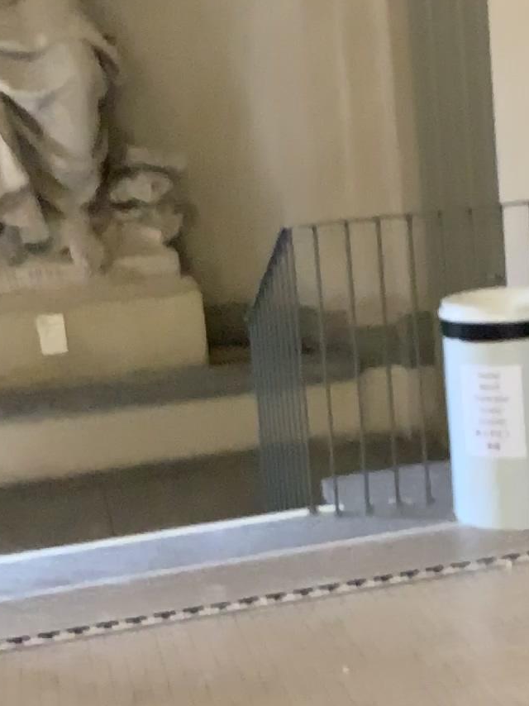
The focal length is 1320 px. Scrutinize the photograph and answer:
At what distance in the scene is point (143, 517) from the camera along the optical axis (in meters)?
4.90

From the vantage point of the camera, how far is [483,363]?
13.4 ft

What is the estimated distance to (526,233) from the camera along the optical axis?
4414 mm

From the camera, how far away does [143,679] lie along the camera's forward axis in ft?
10.9

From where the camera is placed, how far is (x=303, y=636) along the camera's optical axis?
352 cm

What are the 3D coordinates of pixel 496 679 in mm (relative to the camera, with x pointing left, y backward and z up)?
(-551, -3124, -777)

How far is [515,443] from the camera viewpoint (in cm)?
410

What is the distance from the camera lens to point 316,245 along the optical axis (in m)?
4.43

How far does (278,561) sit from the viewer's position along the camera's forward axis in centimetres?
404

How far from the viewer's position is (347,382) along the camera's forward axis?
14.9 ft
